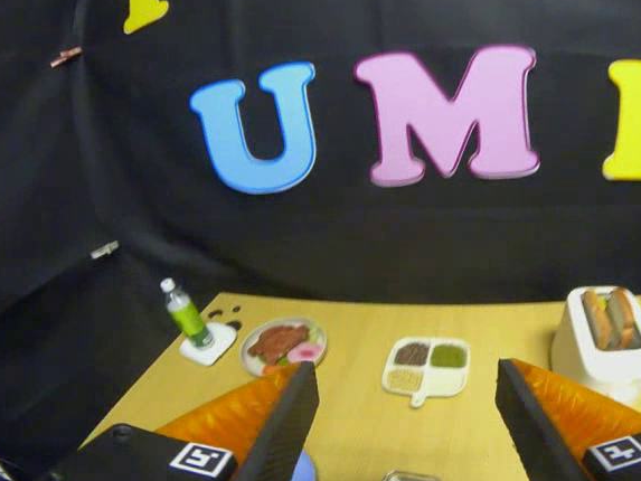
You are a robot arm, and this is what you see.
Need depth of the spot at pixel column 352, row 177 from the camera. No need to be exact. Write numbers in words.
seventy-six centimetres

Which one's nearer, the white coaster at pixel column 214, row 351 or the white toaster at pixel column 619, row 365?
the white toaster

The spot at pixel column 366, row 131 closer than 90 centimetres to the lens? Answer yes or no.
yes

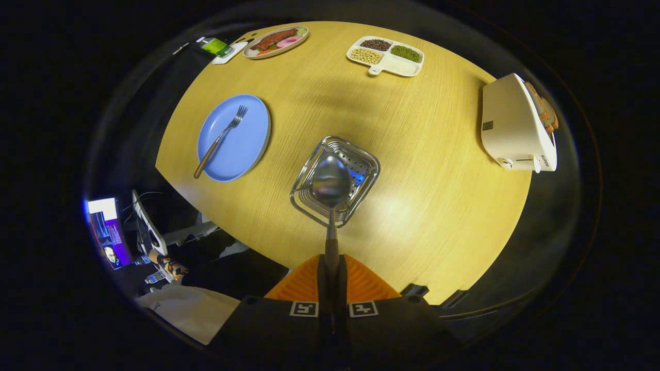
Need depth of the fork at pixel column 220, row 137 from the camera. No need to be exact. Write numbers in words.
twenty-eight centimetres

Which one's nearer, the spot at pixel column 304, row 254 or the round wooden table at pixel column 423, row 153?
the round wooden table at pixel column 423, row 153

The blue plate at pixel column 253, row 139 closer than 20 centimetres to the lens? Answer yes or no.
no

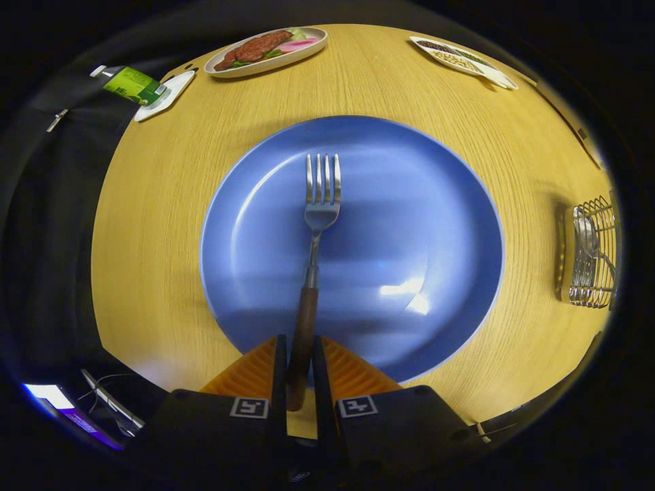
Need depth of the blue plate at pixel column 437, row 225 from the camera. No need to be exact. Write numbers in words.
fourteen centimetres

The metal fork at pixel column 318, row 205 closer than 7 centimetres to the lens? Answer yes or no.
no

